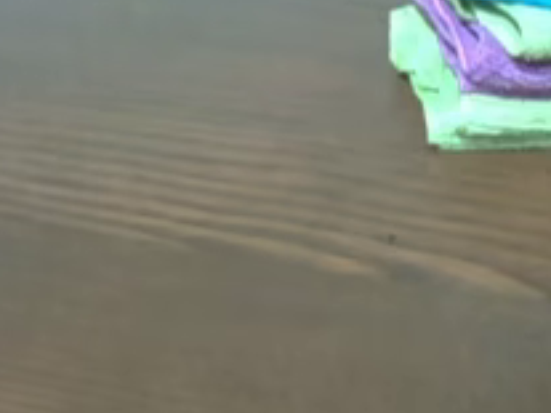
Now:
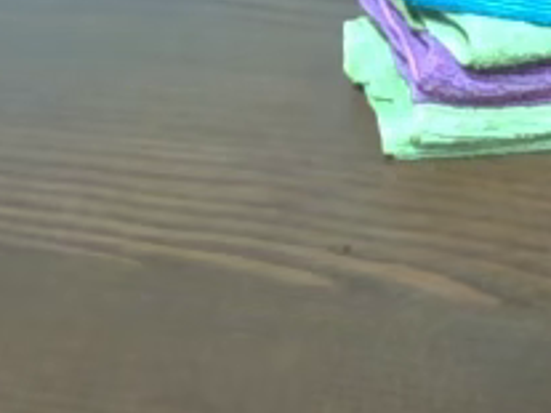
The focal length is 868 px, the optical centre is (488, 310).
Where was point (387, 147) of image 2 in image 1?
[432, 137]
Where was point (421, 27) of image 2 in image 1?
[472, 17]
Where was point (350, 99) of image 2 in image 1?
[395, 88]
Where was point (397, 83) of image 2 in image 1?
[444, 73]
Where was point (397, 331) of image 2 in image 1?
[442, 322]
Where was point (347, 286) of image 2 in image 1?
[392, 275]
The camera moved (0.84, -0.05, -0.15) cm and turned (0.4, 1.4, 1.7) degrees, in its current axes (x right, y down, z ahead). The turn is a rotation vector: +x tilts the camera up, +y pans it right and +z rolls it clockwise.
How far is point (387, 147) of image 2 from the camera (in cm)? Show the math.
In image 1: (432, 137)
Lens distortion: small
Without the rotation = (432, 137) rotated by (-0.4, -1.4, -1.7) degrees = (406, 145)
Shift in x = 406 − 387 = 19 px
Pixels from centre = 406 − 488 = -82 px
Depth = (focal length × move right − pixels from centre × move ahead) / shift = (868 × 0.84 − (-82) × (-0.15)) / 19 = (729.12 − 12.3) / 19 = 716.82 / 19 = 37.7 cm
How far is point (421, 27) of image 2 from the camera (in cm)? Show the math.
In image 1: (472, 17)
Lens distortion: small
Without the rotation = (472, 17) rotated by (-0.4, -1.4, -1.7) degrees = (442, 24)
Shift in x = 442 − 421 = 21 px
Pixels from centre = 442 − 488 = -46 px
Depth = (focal length × move right − pixels from centre × move ahead) / shift = (868 × 0.84 − (-46) × (-0.15)) / 21 = (729.12 − 6.9) / 21 = 722.22 / 21 = 34.4 cm
